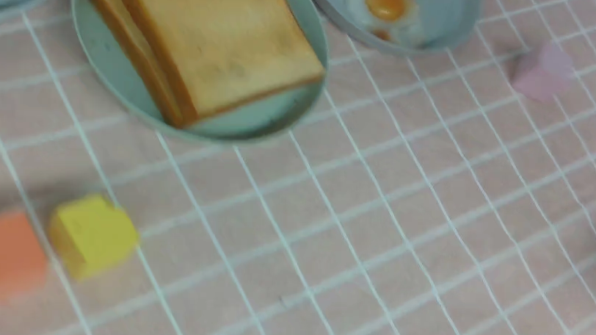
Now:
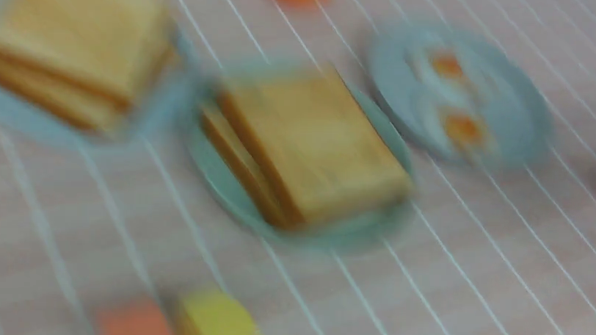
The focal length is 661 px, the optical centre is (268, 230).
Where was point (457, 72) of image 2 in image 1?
out of view
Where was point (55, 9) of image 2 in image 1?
out of view
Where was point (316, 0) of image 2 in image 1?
out of view
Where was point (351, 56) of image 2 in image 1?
out of view
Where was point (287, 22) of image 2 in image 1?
out of view
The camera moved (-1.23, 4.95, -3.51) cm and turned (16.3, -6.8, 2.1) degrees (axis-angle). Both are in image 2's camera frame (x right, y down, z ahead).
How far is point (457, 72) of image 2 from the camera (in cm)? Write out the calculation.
Match in image 1: out of view, so can't triangulate
Depth by eye ~ 68.1 cm
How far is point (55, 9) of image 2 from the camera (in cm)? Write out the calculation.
Match in image 1: out of view, so can't triangulate
Depth by eye ~ 47.6 cm
